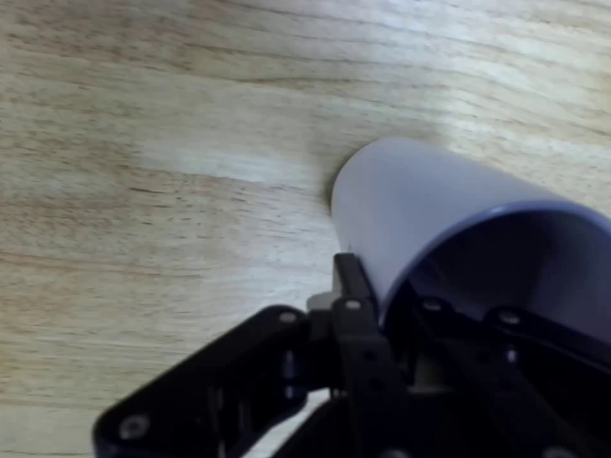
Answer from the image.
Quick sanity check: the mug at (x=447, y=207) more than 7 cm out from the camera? yes
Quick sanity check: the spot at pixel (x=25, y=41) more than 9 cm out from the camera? yes
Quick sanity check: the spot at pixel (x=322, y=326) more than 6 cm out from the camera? yes
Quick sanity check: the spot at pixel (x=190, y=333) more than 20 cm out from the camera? yes
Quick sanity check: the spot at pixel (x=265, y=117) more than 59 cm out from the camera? no
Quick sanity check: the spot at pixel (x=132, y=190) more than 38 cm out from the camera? no
